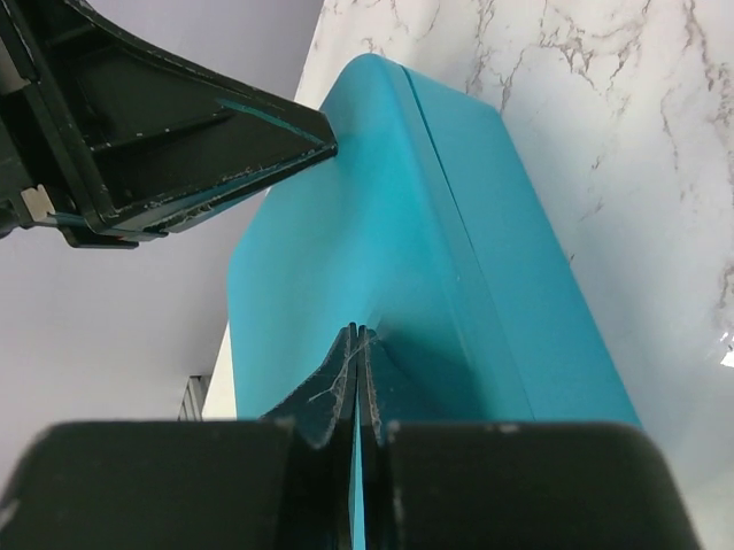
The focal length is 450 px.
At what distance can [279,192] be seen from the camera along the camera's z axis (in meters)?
0.23

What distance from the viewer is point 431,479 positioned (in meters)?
0.03

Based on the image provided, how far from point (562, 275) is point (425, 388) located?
0.07 m

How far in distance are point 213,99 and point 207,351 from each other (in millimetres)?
478

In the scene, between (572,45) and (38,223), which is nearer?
(38,223)

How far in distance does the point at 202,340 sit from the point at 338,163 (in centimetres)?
45.6

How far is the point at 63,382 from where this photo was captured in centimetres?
51.4

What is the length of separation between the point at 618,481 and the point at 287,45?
0.46m

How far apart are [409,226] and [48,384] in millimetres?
545

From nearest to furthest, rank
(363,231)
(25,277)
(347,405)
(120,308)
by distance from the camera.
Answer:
(347,405) < (363,231) < (25,277) < (120,308)

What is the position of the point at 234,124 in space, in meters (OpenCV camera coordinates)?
(-0.047, -0.054, 0.159)

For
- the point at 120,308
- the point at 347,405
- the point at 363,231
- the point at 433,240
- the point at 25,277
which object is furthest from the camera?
the point at 120,308

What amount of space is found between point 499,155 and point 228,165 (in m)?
0.10

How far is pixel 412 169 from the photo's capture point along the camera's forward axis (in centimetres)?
14.1

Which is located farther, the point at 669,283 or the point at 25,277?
the point at 25,277

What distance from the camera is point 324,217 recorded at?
184mm

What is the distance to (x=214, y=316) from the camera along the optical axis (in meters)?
0.56

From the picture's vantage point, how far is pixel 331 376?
9.9 centimetres

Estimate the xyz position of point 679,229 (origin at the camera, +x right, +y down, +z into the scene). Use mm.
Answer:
(96, -14, 137)

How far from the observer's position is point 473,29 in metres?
0.22

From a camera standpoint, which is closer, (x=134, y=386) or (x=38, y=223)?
(x=38, y=223)

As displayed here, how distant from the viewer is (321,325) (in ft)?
0.59

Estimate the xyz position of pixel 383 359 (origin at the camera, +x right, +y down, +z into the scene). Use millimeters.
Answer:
(4, 21, 110)
